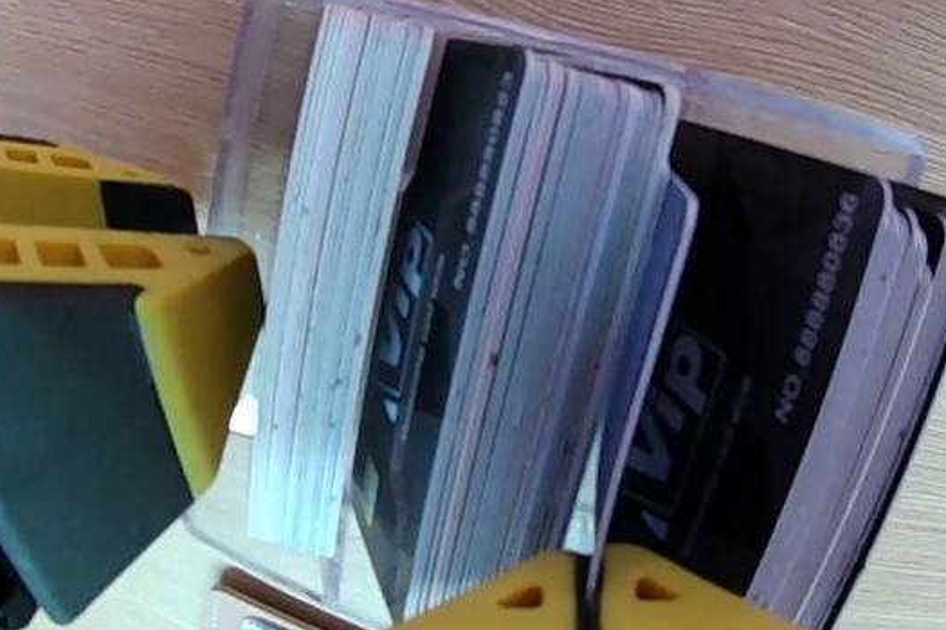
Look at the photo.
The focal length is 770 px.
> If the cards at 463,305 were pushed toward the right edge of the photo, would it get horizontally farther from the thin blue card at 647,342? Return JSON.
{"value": "no"}
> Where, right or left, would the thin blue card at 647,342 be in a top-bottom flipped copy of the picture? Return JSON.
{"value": "right"}
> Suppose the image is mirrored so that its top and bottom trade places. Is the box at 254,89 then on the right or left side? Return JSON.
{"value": "left"}
